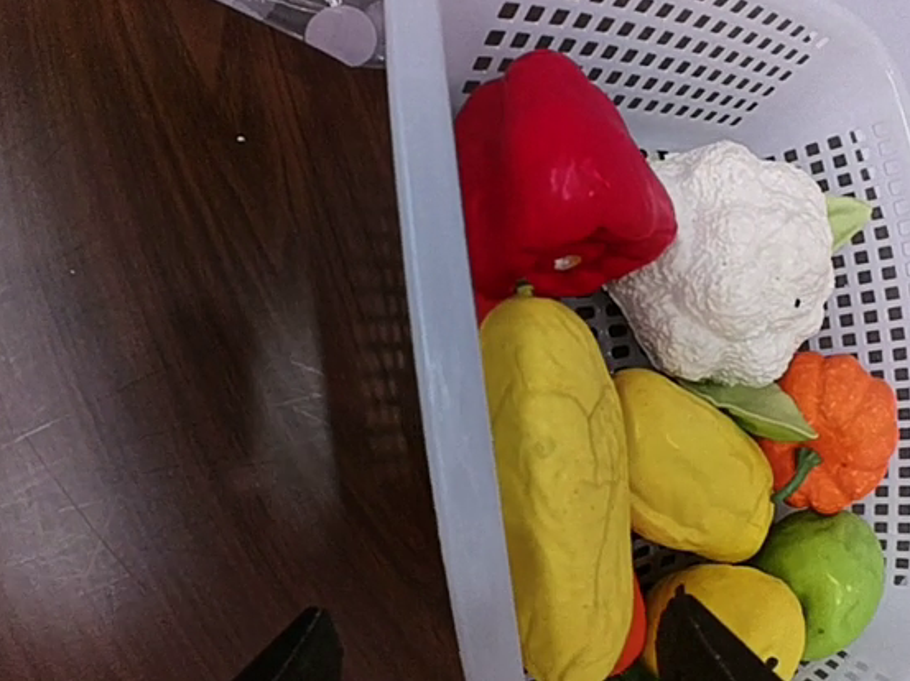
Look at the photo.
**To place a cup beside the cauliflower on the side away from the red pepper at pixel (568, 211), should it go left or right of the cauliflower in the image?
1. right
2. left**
1

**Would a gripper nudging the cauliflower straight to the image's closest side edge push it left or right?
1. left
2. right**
2

